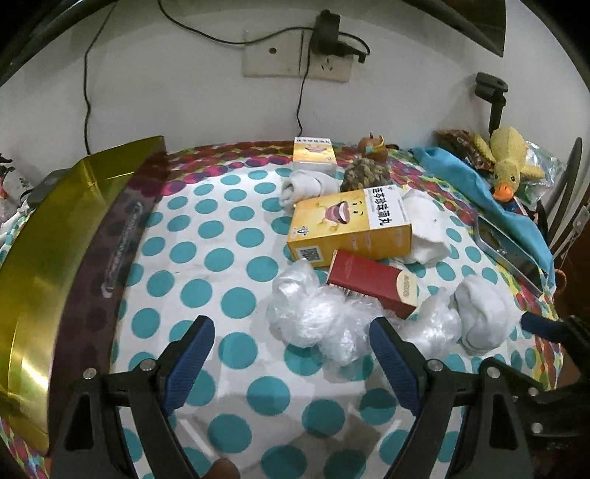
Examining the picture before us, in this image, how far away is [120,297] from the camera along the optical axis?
0.440ft

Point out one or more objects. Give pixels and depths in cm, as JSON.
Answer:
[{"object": "polka-dot tablecloth", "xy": [221, 265], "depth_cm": 17.0}]

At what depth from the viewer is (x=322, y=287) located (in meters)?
0.13

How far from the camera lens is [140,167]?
16.9cm

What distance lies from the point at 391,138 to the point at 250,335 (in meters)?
0.44

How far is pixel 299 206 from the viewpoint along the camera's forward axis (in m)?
0.18

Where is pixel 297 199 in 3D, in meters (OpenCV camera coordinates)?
(0.005, -0.046, 0.184)

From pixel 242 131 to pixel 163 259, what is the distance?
265 millimetres

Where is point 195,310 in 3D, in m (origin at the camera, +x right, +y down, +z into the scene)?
(-0.065, 0.038, 0.143)

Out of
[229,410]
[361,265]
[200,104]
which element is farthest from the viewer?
[200,104]

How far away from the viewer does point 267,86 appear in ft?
0.92

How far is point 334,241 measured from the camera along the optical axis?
0.15m

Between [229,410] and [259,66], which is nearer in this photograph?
[229,410]

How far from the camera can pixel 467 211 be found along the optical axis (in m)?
0.26

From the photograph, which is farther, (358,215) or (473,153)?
(473,153)

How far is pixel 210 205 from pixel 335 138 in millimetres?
272

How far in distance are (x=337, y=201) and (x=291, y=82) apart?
257mm

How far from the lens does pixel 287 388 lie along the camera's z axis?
11.4cm
